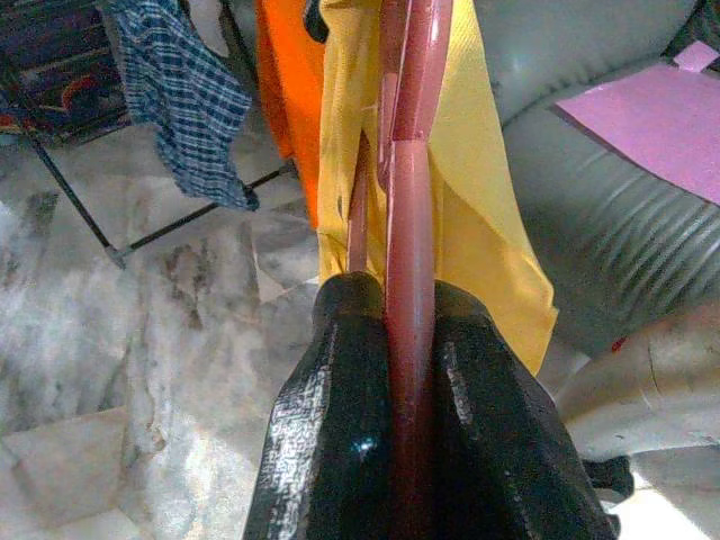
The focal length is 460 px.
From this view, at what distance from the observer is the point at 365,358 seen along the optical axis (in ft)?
0.205

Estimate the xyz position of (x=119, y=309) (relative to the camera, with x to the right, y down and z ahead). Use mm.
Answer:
(-571, 92, 1065)

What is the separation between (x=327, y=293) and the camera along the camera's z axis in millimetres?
80

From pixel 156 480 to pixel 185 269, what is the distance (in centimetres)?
50.0

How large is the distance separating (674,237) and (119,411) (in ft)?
3.231

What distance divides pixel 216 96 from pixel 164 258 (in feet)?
2.131

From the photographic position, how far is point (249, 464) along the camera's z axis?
2.688ft

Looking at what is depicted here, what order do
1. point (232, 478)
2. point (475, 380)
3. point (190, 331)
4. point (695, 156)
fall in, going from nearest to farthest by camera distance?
1. point (475, 380)
2. point (695, 156)
3. point (232, 478)
4. point (190, 331)

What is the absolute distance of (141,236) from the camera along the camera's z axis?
48.55 inches

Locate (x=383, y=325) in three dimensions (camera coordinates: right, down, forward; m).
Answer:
(0.003, 0.008, 0.070)

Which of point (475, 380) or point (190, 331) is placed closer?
point (475, 380)

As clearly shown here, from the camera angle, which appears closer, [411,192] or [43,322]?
[411,192]

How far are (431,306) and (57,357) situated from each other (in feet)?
3.811

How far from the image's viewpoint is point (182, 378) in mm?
934

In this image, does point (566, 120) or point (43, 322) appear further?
point (43, 322)

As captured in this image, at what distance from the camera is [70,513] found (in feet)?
2.628

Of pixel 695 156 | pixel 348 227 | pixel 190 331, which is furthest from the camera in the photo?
pixel 190 331

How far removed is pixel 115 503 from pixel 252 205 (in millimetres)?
579

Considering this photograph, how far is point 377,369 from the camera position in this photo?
62 millimetres

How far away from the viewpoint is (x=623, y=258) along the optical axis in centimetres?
60.8

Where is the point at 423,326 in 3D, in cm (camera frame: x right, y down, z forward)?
(0.9, 0.8, 6.8)

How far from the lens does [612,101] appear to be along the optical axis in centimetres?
68.4
